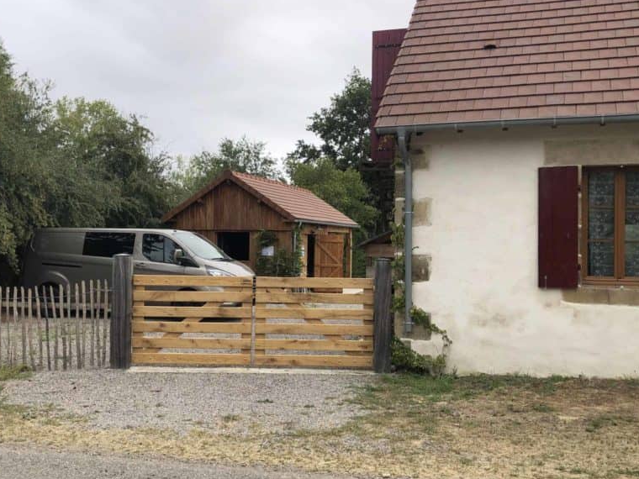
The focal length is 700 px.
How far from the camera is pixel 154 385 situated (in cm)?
803

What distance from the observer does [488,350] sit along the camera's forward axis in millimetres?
8527

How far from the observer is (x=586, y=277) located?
8.42m

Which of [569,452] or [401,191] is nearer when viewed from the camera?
[569,452]

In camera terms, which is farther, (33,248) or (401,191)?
(33,248)

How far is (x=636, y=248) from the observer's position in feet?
27.5

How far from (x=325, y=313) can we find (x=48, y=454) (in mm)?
3939

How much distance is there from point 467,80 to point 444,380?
150 inches

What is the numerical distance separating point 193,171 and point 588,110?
2054 inches

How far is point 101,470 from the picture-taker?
500 cm

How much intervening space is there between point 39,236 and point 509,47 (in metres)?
11.2

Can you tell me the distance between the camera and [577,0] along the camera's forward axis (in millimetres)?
9916

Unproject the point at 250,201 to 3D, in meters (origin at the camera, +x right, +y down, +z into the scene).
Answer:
(-2.09, -1.15, 21.22)

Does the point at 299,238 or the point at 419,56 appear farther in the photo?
the point at 299,238

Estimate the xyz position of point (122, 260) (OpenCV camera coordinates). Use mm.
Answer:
(-2495, 272, 8908)

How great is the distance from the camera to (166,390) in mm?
7780

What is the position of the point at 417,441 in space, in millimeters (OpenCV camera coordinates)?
(811, 1673, 5797)

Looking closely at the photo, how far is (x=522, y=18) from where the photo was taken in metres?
9.87

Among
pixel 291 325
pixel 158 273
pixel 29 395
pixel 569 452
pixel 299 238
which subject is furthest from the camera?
pixel 299 238

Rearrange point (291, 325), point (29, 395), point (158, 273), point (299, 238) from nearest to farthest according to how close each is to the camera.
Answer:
point (29, 395)
point (291, 325)
point (158, 273)
point (299, 238)

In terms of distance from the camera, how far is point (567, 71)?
872 cm

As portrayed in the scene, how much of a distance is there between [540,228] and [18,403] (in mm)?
6090

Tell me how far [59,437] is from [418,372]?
433 centimetres
